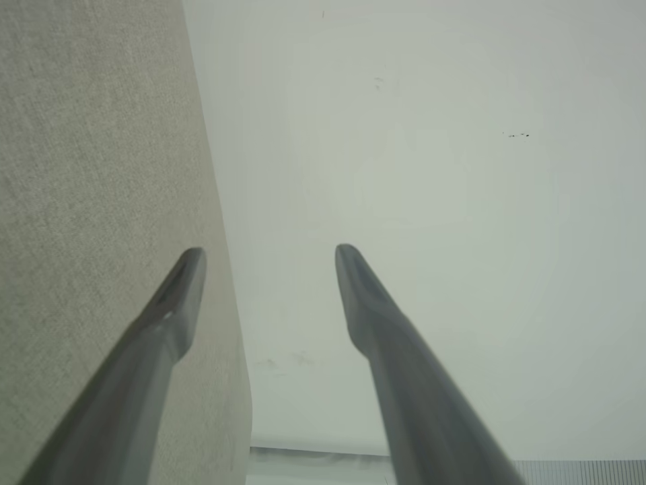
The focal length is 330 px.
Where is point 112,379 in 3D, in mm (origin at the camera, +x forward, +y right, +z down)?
(61, -41, 27)

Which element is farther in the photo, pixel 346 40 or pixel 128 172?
pixel 346 40

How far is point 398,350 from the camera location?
0.072 metres

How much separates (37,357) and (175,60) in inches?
10.22

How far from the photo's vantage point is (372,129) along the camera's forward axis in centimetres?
60.4

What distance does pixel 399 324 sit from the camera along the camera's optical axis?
7.7 cm

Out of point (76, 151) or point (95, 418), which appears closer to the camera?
point (95, 418)

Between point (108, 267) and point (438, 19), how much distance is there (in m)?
0.580

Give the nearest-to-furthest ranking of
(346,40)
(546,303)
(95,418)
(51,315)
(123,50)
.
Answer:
(95,418)
(51,315)
(123,50)
(346,40)
(546,303)

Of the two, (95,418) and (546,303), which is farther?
(546,303)

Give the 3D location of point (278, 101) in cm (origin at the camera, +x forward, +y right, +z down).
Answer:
(56.8, -7.9, -25.0)

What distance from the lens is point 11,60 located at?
11.7cm

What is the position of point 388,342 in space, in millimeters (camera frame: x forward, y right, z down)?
(74, 14, 22)

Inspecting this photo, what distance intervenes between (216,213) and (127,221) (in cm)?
19.1

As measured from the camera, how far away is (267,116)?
58.1 centimetres

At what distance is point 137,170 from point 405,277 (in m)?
0.672

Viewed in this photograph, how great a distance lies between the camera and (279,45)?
52.0cm

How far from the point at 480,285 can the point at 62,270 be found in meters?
0.826

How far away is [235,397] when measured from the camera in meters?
0.472

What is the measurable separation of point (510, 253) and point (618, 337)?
1.384ft

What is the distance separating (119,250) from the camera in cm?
19.3

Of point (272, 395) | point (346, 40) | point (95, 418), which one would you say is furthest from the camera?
point (272, 395)

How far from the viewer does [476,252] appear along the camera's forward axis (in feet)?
2.488
